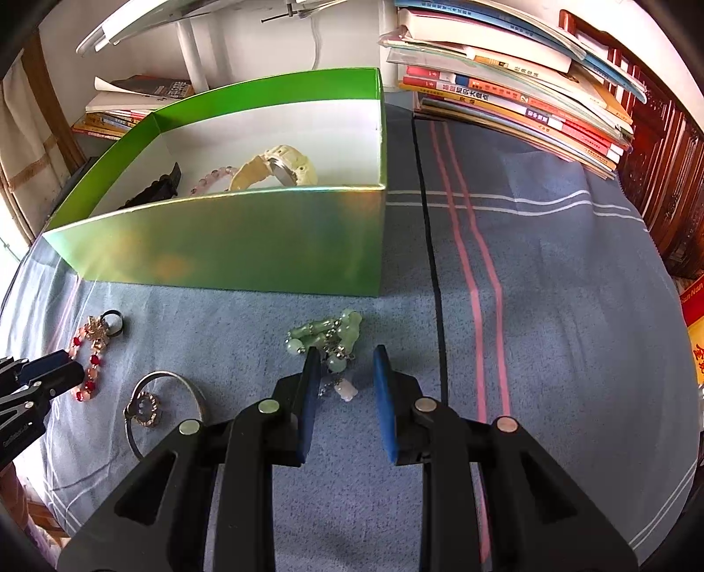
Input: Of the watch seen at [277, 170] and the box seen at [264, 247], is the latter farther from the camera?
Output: No
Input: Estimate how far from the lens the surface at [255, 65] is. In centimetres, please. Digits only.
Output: 37.6
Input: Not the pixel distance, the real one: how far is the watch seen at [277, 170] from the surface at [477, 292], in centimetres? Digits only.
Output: 15.6
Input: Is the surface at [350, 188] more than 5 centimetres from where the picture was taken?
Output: Yes
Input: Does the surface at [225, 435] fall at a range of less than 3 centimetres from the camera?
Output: No
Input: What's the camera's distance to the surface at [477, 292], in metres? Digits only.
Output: 0.141
